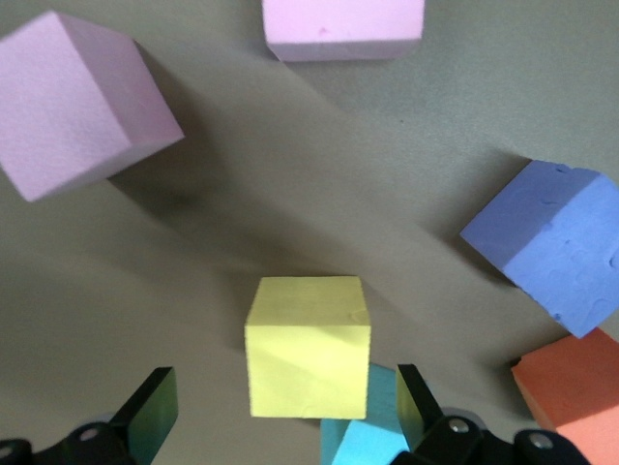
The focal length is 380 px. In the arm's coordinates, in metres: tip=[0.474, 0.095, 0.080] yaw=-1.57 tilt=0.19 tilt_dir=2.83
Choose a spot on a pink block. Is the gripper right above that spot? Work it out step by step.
Pink block: pixel (84, 111)
Where the gripper would land: (292, 339)
Error right in the picture ≈ -0.085 m
Error up in the picture ≈ 0.110 m
Picture right, in the arm's axes = (cos(yaw), sin(yaw)) = (cos(-1.57), sin(-1.57)) = (0.001, -1.000)
Picture up, in the arm's axes = (-sin(yaw), cos(yaw)) = (1.000, 0.001)
Move = error right × picture right + error up × picture up = -0.085 × (0.001, -1.000) + 0.110 × (1.000, 0.001) = (0.110, 0.085) m
Goal = tip + move = (0.474, 0.095) + (0.110, 0.085) = (0.584, 0.180) m
Length of the move = √(0.110² + 0.085²) = 0.139 m
Lined up (within 0.02 m)? 0.139 ≥ 0.02, so no
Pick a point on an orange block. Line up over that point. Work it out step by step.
Orange block: pixel (566, 380)
Where the gripper would land: (292, 339)
Error right in the picture ≈ 0.160 m
Error up in the picture ≈ -0.046 m
Picture right, in the arm's axes = (cos(yaw), sin(yaw)) = (cos(-1.57), sin(-1.57)) = (0.001, -1.000)
Picture up, in the arm's axes = (-sin(yaw), cos(yaw)) = (1.000, 0.001)
Move = error right × picture right + error up × picture up = 0.160 × (0.001, -1.000) + (-0.046) × (1.000, 0.001) = (-0.046, -0.160) m
Goal = tip + move = (0.474, 0.095) + (-0.046, -0.160) = (0.428, -0.065) m
Length of the move = √((-0.046)² + (-0.160)²) = 0.166 m
Lined up before moving (within 0.02 m)? 0.166 ≥ 0.02, so no
